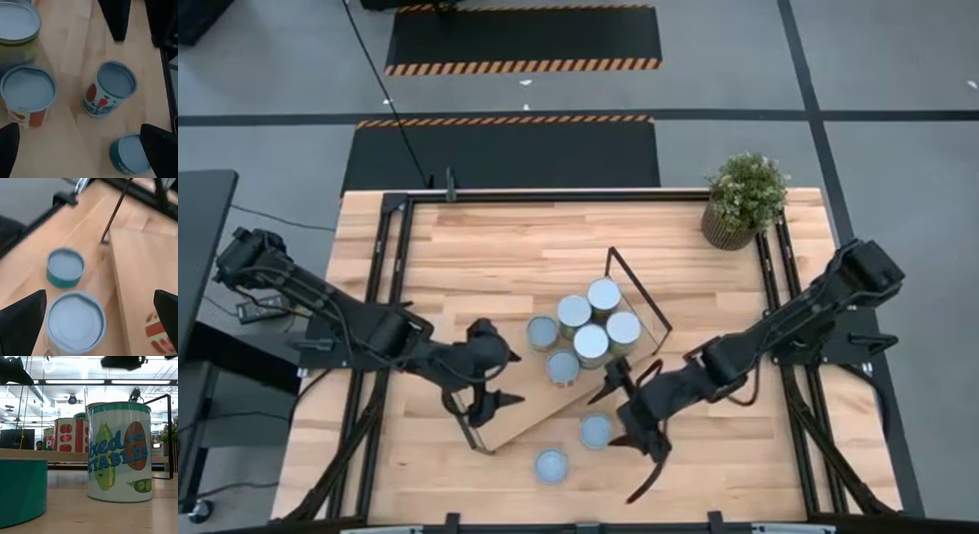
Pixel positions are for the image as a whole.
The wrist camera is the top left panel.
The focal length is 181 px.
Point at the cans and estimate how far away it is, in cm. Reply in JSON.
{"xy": [28, 91], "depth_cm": 20.7}
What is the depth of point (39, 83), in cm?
21.5
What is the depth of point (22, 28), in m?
0.191
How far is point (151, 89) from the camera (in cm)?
38.9
